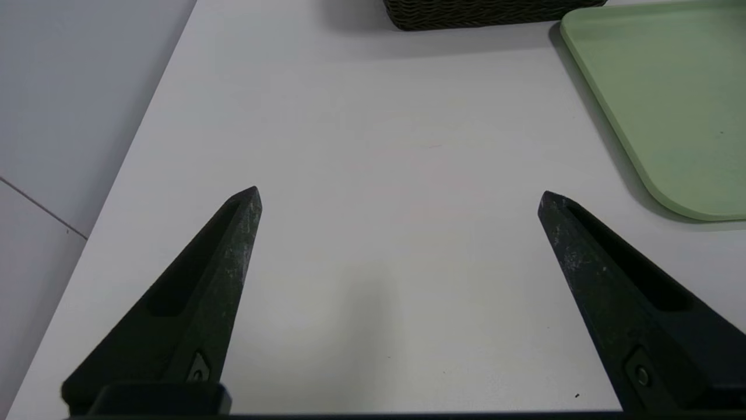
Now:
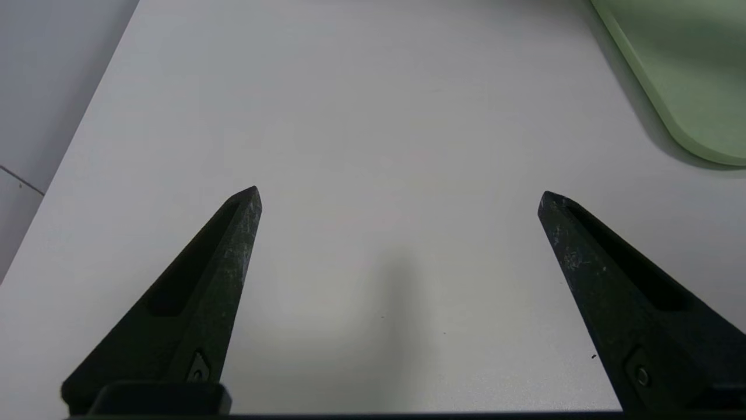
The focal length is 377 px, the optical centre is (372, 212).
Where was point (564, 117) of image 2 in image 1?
[551, 171]
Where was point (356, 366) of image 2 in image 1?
[366, 399]
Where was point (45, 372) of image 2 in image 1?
hidden
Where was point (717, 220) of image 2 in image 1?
[685, 269]
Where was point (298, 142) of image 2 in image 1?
[314, 192]
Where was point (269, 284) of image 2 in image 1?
[289, 323]
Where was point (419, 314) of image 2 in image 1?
[422, 352]
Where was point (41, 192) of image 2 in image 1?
[85, 237]
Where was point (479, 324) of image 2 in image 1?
[475, 362]
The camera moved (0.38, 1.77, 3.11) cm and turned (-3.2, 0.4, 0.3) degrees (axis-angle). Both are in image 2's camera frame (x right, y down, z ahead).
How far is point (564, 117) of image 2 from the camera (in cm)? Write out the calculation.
Same point in image 1: (551, 171)
Lens distortion: small
Corrected for the turn = (551, 171) rotated by (3.2, -0.4, -0.3) degrees = (549, 149)
Shift in y = 149 - 117 = 32 px
Pixels from centre = 149 - 212 = -63 px
Depth = (focal length × move down - pixels from centre × move ahead) / shift = (377 × 1.77 - (-63) × 3.11) / 32 = (667.29 - (-195.93)) / 32 = 863.22 / 32 = 27.0 cm
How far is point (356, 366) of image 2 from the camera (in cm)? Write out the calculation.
Same point in image 1: (366, 399)
Lens distortion: small
Corrected for the turn = (366, 399) rotated by (3.2, -0.4, -0.3) degrees = (364, 374)
Shift in x = 364 - 356 = 8 px, too small to triangulate
Estimated depth ≈ 18.9 cm
